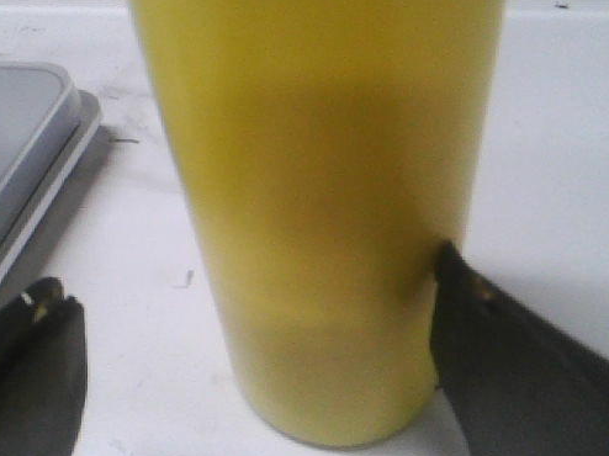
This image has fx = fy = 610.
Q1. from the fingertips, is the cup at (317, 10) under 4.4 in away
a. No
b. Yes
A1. b.

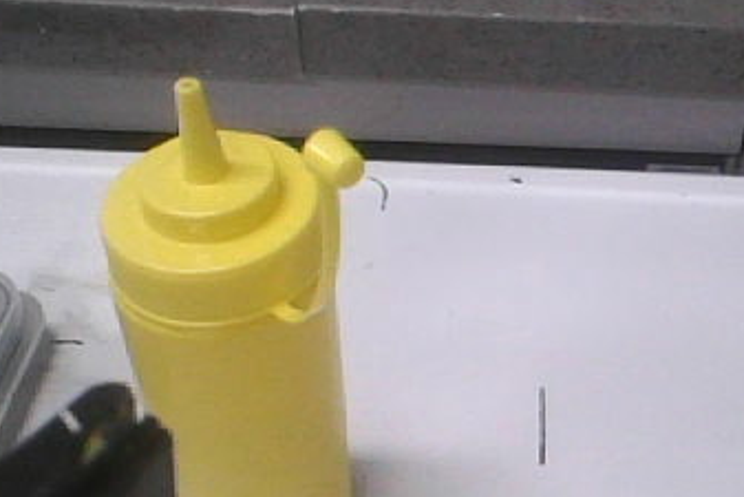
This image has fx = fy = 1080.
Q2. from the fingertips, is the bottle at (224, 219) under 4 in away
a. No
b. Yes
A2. a.

